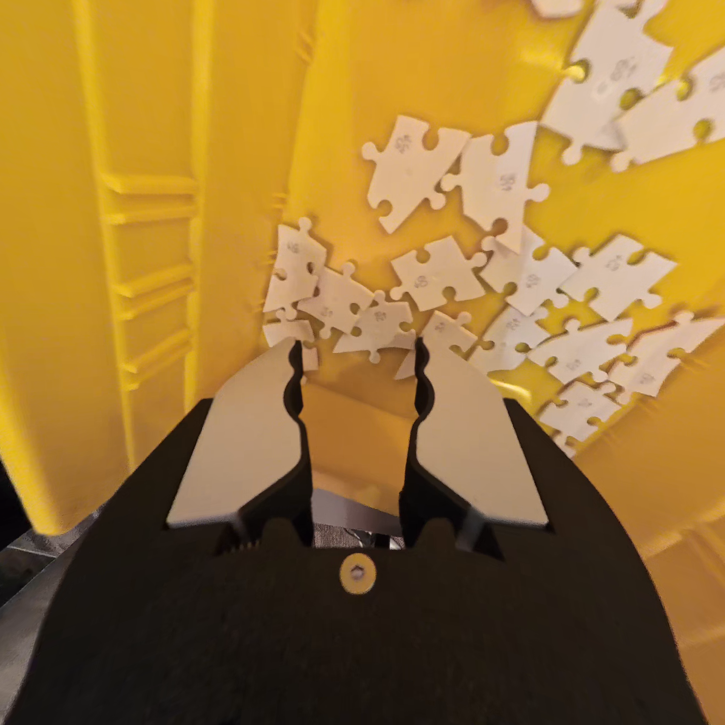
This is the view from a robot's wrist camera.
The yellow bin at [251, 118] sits 3.5 inches from the camera.
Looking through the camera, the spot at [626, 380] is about 5.4 inches away.
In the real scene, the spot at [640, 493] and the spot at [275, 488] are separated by 6.2 inches, point to point.
